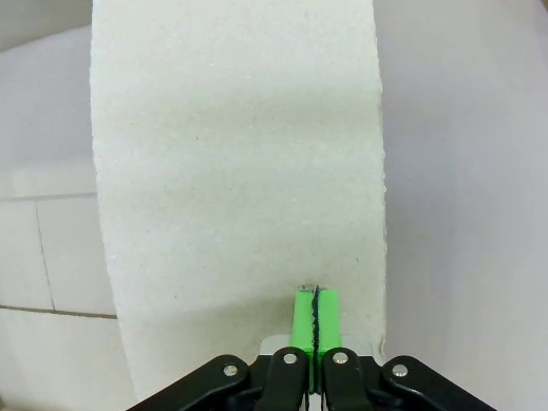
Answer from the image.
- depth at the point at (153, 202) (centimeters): 13.9
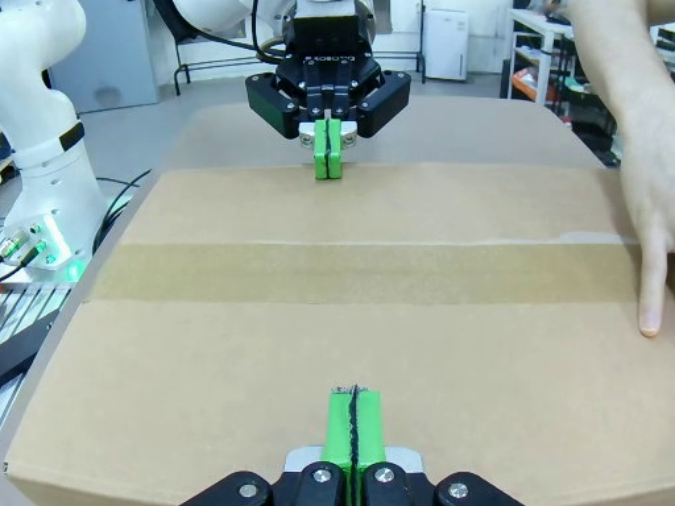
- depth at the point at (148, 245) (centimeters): 25.7
